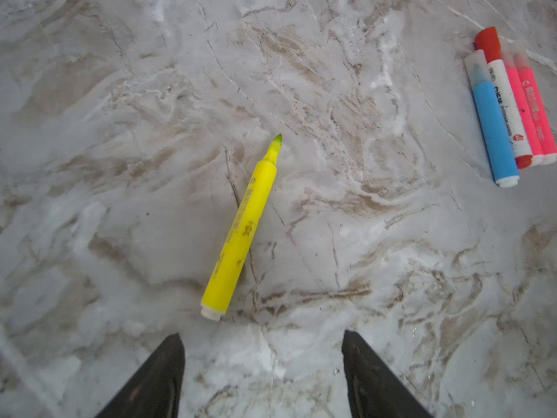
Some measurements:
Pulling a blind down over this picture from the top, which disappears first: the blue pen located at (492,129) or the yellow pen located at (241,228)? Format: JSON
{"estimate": "the blue pen"}

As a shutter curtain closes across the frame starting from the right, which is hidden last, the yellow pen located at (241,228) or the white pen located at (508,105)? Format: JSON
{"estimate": "the yellow pen"}

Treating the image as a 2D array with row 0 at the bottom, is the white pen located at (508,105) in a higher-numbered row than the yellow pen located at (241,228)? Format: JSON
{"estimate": "yes"}

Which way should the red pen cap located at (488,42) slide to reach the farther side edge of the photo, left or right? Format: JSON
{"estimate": "left"}

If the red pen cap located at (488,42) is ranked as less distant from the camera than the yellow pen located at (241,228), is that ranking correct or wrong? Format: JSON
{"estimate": "wrong"}

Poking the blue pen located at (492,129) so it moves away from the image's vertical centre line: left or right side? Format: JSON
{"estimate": "left"}

